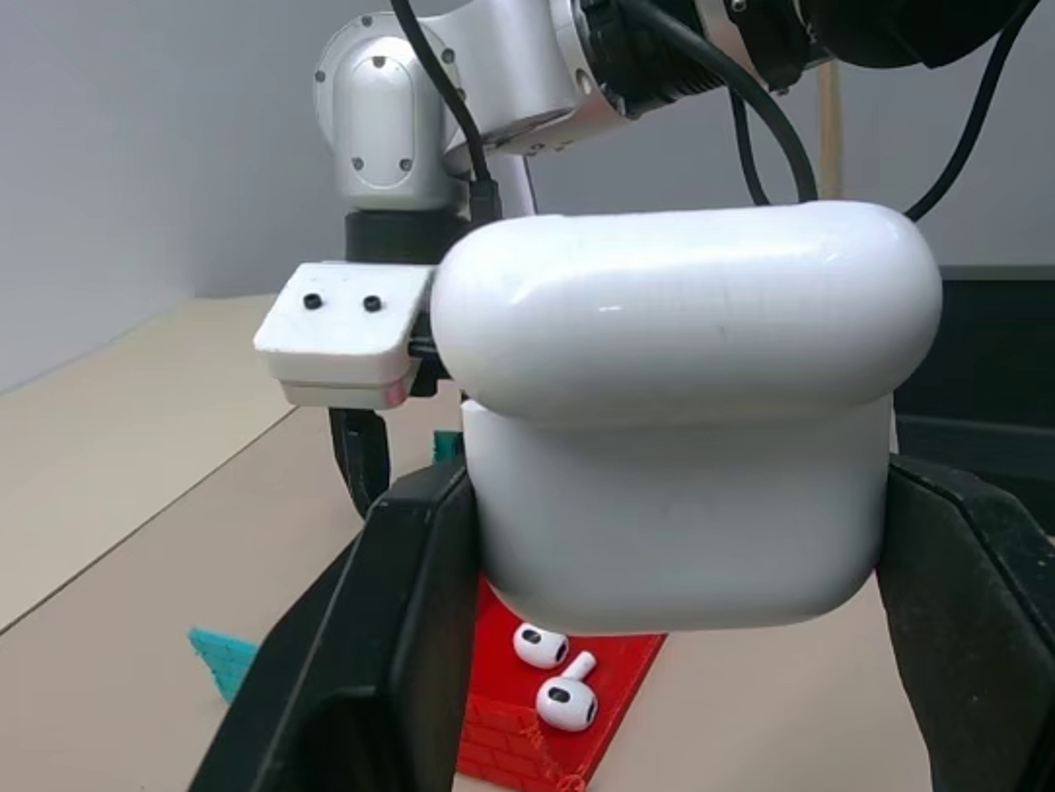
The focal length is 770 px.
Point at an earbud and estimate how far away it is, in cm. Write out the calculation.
Position in the image: (567, 703)
Opposite edges: (540, 691), (592, 691)
Size in the image = 592 − 540 = 52 px
Physical size ≈ 1.6 cm
Distance = focal length × physical size ÷ size in the image = 770 × 1.6 ÷ 52 = 23.7 cm
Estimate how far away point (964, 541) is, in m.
0.07
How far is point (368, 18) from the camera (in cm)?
27.7
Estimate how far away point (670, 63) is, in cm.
26.5
